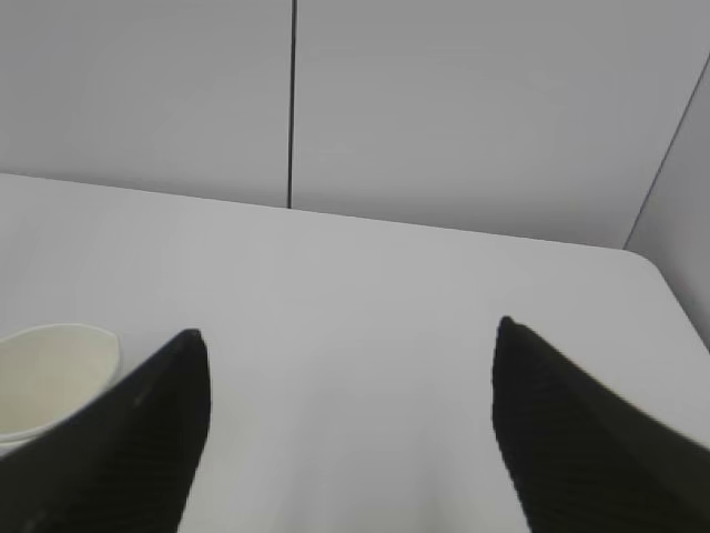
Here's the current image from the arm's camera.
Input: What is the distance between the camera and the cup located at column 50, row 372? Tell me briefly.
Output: 12.4 in from the camera.
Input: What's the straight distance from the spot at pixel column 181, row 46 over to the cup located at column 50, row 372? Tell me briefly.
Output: That's roughly 13.0 in.
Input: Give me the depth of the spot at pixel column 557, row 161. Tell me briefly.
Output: The camera is 23.1 in from the spot at pixel column 557, row 161.
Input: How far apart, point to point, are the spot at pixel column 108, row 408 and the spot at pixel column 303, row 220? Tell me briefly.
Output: It comes to 19.1 in.
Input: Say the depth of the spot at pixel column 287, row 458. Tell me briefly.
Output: Looks like 13.5 in.
